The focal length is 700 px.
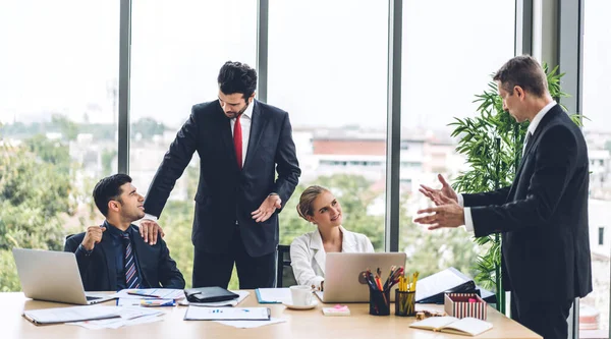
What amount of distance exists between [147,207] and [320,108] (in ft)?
4.31

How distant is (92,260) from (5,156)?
4.41ft

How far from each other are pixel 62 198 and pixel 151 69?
3.05ft

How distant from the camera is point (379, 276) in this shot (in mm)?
2602

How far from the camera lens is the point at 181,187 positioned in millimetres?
4246

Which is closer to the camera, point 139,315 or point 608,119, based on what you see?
point 139,315

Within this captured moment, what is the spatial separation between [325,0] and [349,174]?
1094 millimetres

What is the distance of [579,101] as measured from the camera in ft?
13.5

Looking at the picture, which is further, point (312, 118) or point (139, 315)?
point (312, 118)

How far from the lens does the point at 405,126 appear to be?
4426 mm

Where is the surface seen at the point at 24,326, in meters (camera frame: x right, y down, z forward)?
(-0.93, 0.52, 2.32)

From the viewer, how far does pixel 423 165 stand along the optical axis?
14.6 ft

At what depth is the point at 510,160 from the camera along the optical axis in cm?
388

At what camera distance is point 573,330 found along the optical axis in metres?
4.09

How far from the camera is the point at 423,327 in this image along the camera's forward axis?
2.34 m

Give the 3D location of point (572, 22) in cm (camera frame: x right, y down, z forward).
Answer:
(162, -89, 425)

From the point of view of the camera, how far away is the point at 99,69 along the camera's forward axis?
4188 mm

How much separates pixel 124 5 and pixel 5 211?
1407mm

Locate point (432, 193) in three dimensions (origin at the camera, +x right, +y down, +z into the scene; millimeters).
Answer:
(545, 105, 3006)

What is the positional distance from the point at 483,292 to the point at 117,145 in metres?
2.38

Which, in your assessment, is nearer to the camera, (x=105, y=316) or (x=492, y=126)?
(x=105, y=316)
